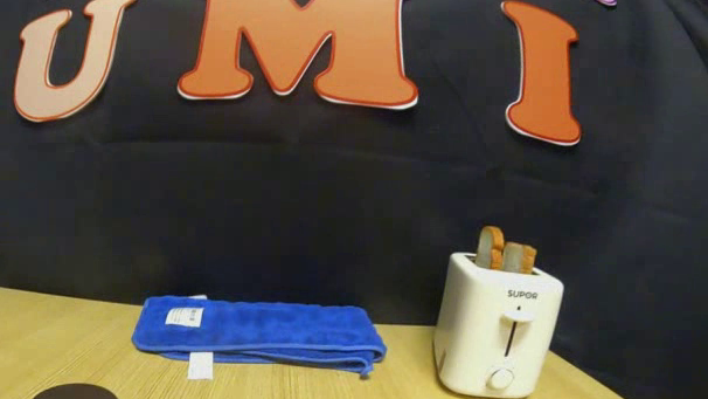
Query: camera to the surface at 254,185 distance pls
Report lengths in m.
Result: The camera is separated from the surface at 254,185 by 0.600 meters.
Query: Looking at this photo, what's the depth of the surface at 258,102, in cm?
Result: Along the camera's viewing axis, the surface at 258,102 is 59.3 centimeters out.
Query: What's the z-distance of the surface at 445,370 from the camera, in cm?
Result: The depth of the surface at 445,370 is 42.8 centimeters.
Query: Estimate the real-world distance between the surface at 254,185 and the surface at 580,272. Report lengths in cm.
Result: The real-world distance between the surface at 254,185 and the surface at 580,272 is approximately 68.0 centimeters.
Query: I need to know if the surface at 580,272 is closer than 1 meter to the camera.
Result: yes
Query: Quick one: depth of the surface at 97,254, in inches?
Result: The surface at 97,254 has a depth from the camera of 22.2 inches.
